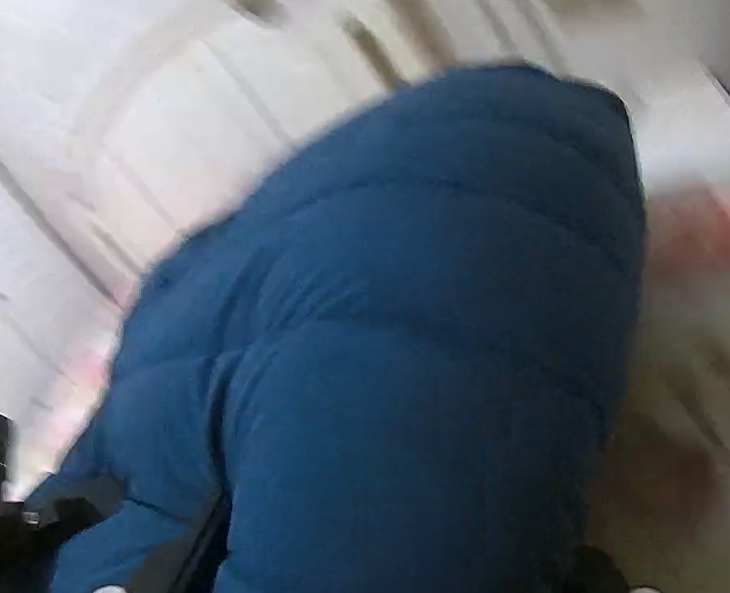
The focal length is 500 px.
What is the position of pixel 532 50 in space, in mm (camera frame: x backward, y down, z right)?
(-840, -485, 310)

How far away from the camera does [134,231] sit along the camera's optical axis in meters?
1.641

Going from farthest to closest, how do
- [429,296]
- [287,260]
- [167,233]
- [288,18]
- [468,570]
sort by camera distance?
[167,233] → [288,18] → [287,260] → [429,296] → [468,570]

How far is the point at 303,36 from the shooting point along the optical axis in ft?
3.141

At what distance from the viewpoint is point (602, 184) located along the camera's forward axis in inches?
5.15

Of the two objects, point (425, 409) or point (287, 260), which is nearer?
point (425, 409)

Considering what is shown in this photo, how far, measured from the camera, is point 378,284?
0.105 metres

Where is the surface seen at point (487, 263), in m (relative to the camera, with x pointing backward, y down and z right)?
(-0.102, -0.007, 0.025)

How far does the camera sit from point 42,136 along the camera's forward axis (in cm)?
154.7

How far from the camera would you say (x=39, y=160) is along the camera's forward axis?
1.653 m

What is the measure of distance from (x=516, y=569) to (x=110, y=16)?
60.28 inches

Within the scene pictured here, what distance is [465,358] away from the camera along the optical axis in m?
0.089

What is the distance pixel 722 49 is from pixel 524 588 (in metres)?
1.001

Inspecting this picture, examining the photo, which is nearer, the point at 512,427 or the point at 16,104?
the point at 512,427

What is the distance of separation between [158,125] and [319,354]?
1402 millimetres

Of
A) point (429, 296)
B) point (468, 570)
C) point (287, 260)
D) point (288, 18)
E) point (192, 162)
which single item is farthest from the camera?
point (192, 162)

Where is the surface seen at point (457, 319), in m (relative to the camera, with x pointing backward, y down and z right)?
(-0.094, 0.004, 0.018)

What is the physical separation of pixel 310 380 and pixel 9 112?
2172 millimetres

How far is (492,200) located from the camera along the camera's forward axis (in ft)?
0.384

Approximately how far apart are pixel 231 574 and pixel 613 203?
133 millimetres

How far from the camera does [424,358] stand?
0.295 feet

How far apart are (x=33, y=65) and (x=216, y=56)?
878mm
